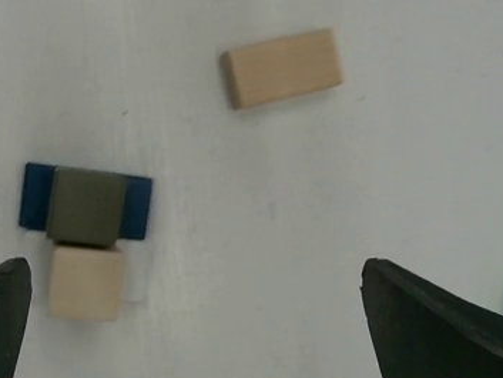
If the dark blue block located at (40,176) were dragged vertically to the bottom of the photo, would the bottom-left quarter contain it?
(A) yes
(B) no
(A) yes
From the camera's viewpoint, on which side of the dark blue block located at (40,176) is the tan block located at (297,64) located: left or right?
(A) right
(B) left
(A) right
